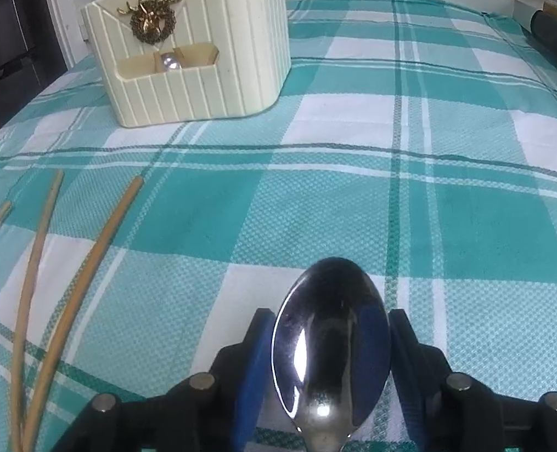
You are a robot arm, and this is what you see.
Tell which is farther away: the point at x=184, y=364 or the point at x=151, y=270. Farther: the point at x=151, y=270
In this picture, how far from the camera is the point at x=349, y=173? Estimated at 7.9 in.
which one closer to camera, the point at x=393, y=192 or the point at x=522, y=326? The point at x=522, y=326 is the nearer one.
Find the distance between the point at x=245, y=179 and the camera. Roughly 8.3 in.
What depth would a depth sensor at the camera report for the point at x=505, y=232? I'd say 6.0 in.
Give an estimate of the distance between the point at x=151, y=270 and the point at x=505, y=232. Approximately 7.6 in.
